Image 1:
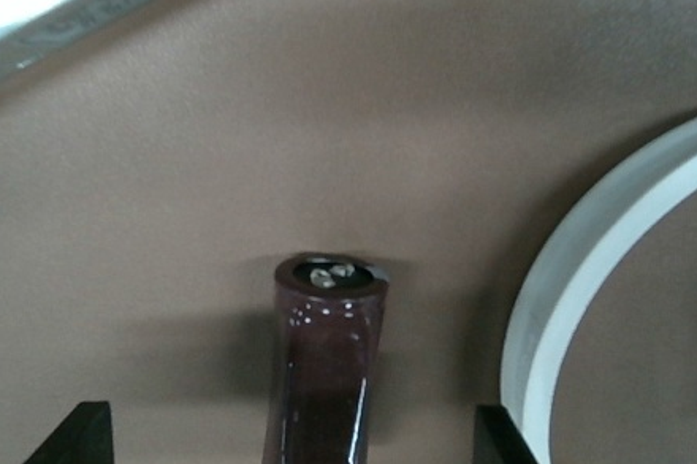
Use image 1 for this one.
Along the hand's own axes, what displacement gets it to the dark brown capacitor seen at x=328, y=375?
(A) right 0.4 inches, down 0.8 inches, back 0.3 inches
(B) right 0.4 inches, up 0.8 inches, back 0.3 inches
B
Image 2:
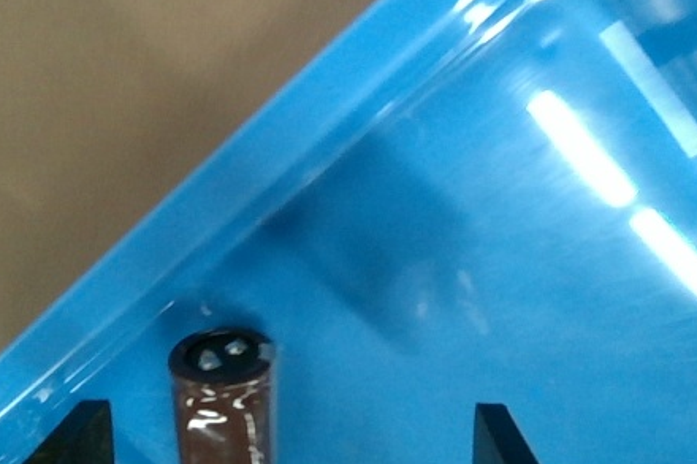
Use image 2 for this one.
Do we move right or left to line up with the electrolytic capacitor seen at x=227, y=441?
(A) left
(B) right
A
